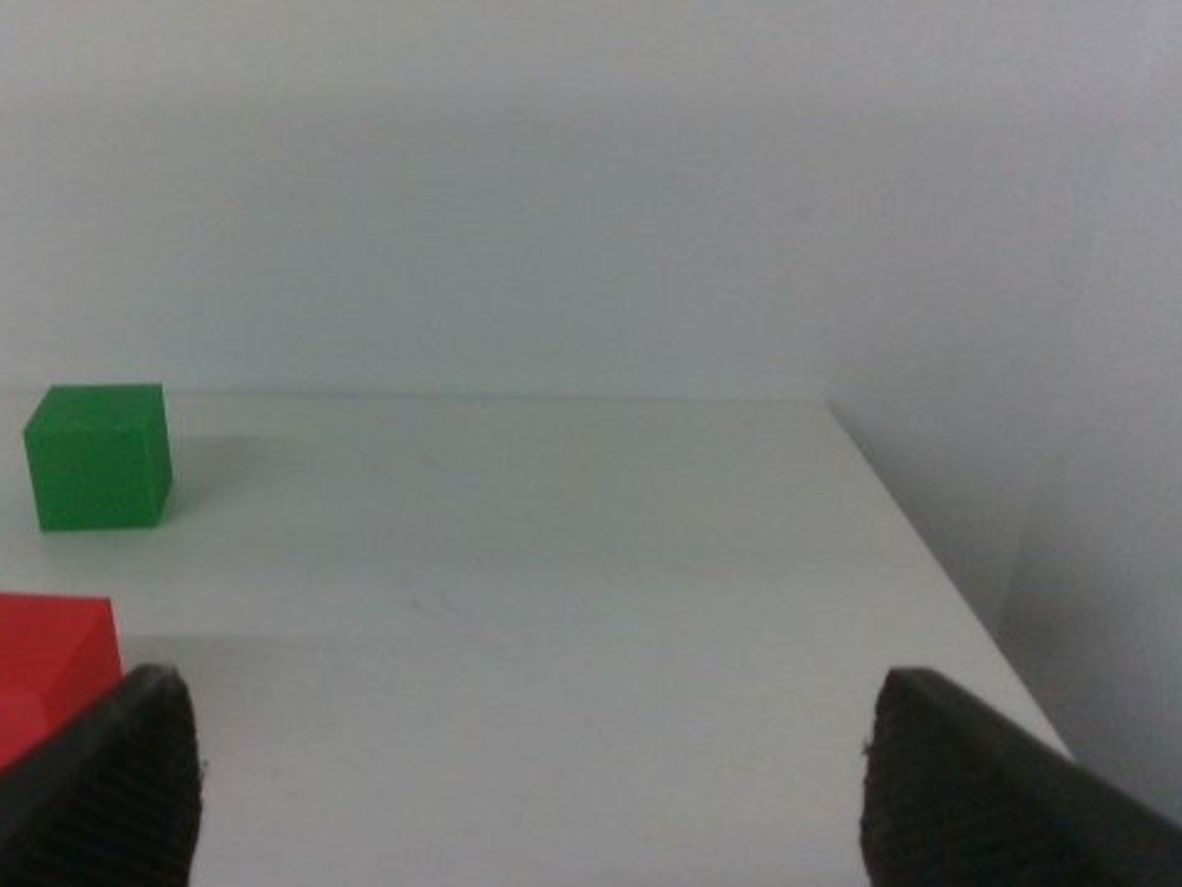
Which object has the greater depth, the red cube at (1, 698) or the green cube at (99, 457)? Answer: the green cube
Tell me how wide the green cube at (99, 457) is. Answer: 0.062 metres
